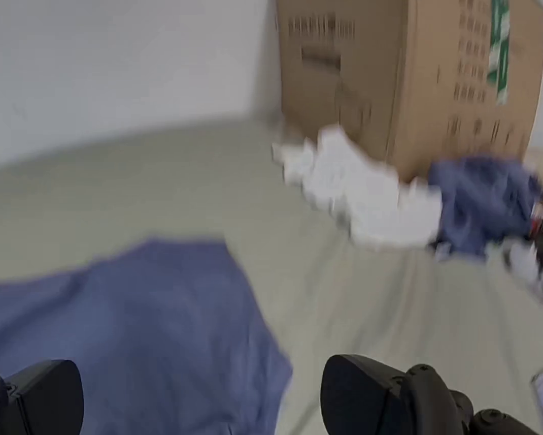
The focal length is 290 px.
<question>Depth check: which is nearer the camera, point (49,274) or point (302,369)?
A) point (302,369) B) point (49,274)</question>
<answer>A) point (302,369)</answer>
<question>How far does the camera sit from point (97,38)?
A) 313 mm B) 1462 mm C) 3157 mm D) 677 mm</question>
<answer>D) 677 mm</answer>
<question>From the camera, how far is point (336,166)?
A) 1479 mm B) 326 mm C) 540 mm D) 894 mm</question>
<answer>C) 540 mm</answer>
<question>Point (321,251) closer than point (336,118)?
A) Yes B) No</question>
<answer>A) Yes</answer>
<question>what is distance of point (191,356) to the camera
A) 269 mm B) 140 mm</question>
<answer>A) 269 mm</answer>
